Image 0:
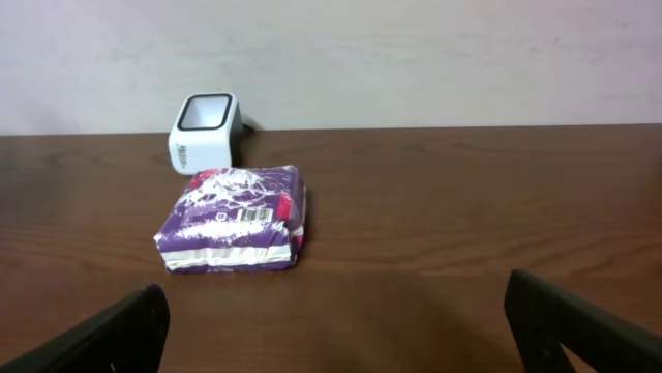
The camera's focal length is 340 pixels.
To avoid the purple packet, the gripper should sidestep right.
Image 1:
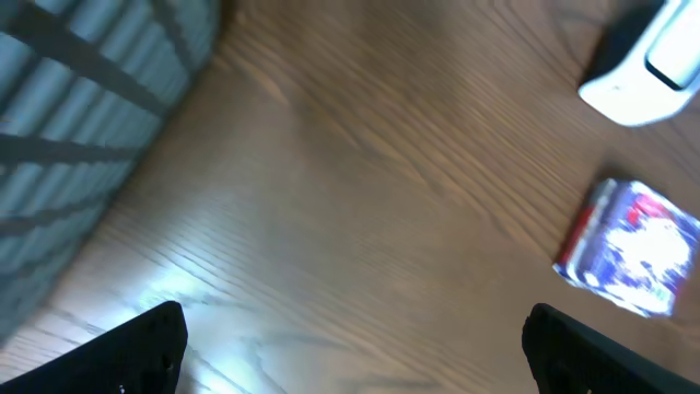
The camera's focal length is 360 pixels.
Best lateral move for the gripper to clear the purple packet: left.
